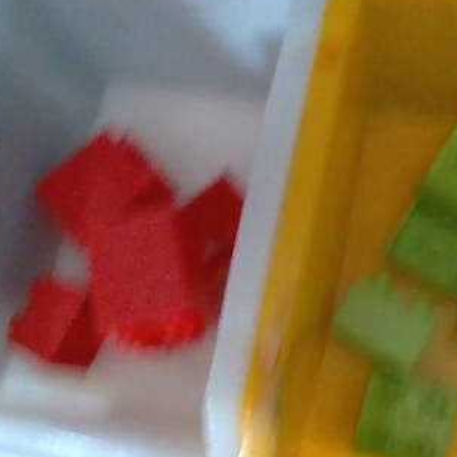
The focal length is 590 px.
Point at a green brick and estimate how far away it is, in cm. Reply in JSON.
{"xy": [388, 325], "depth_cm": 19.6}
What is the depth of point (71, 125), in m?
0.244
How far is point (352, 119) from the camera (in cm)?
19.9
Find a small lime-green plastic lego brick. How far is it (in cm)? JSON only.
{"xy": [409, 412], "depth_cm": 20.2}
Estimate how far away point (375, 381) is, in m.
0.205
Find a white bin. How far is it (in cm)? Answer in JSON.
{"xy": [179, 45], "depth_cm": 21.5}
